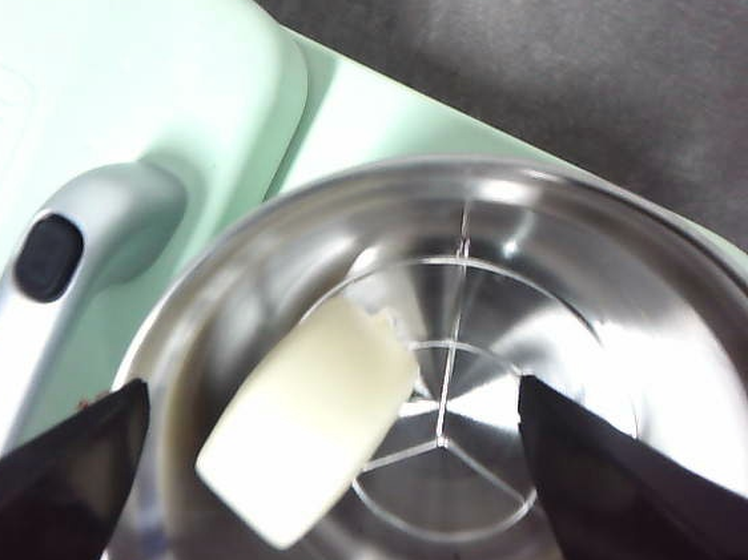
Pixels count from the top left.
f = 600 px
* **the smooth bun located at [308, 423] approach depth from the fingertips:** 0.012 m.
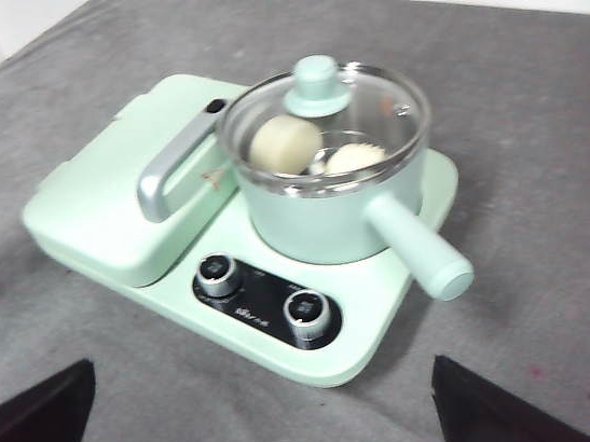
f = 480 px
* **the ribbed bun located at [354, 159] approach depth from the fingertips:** 0.274 m.
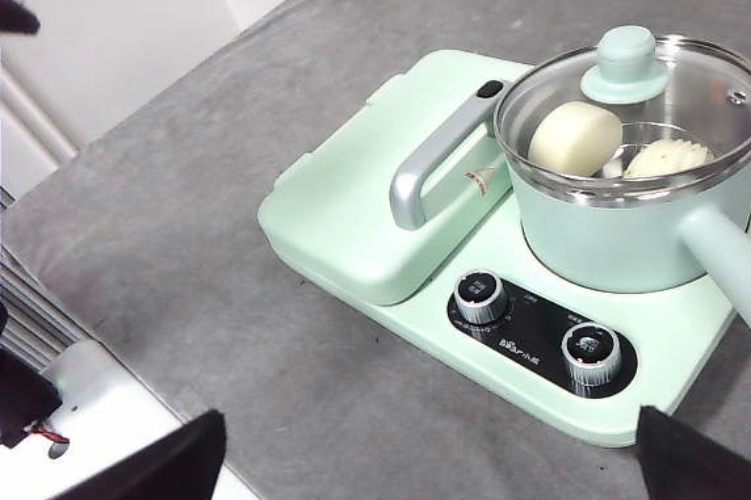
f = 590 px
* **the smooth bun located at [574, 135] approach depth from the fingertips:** 0.299 m.
